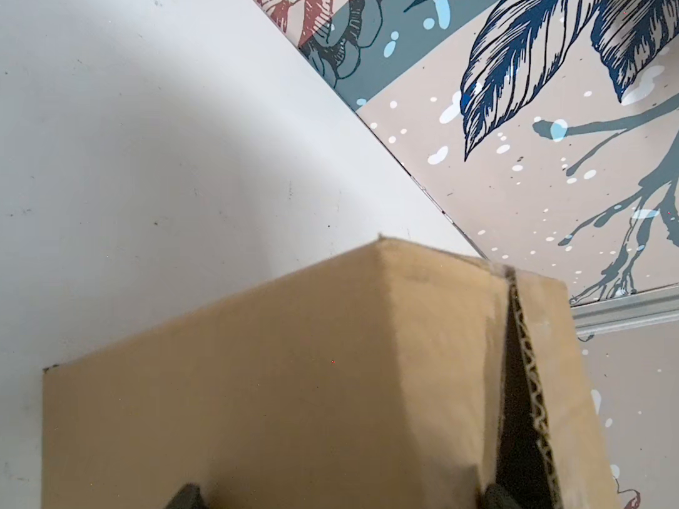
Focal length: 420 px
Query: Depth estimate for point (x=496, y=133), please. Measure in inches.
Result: 19.4in
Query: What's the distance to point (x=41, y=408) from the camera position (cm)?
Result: 16.1cm
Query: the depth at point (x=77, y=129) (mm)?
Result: 202mm
